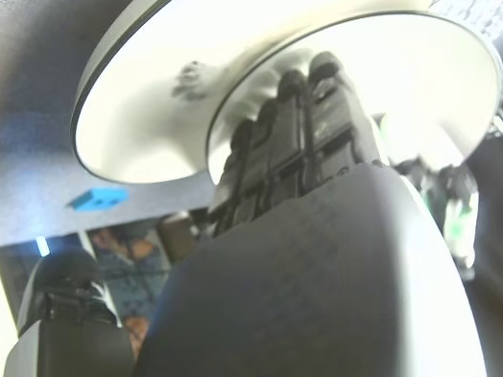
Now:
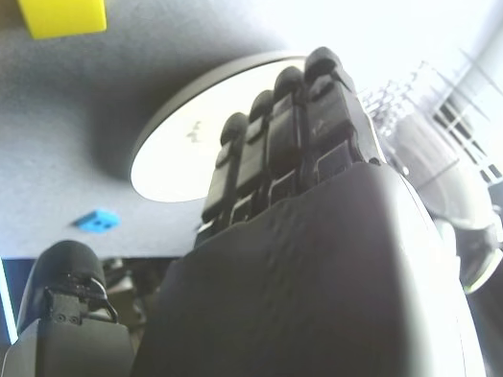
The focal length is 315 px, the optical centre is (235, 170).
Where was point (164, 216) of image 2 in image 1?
[187, 177]
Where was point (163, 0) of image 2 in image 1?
out of view
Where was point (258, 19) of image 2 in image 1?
out of view
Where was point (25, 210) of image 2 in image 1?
out of view
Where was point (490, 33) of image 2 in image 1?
out of view
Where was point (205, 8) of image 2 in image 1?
out of view
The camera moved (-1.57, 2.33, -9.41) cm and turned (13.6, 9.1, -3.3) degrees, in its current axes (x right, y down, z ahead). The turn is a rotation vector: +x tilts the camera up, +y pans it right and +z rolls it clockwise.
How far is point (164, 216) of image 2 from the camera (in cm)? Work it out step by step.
In image 1: (187, 177)
Lens distortion: small
With the camera's turn undone = (187, 177) rotated by (-13.6, -9.1, 3.3) degrees = (129, 251)
Parallax in x = 129 - 164 = -35 px
Pixels from centre = 129 - 235 = -106 px
Depth = (focal length * move right - pixels from centre * move ahead) / parallax = (315 * (-1.57) - (-106) * (-9.41)) / (-35) = (-494.55 - 997.46) / (-35) = -1492.01 / (-35) = 42.6 cm
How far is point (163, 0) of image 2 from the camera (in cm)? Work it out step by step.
In image 1: out of view, so can't triangulate
Depth by eye ≈ 15.3 cm
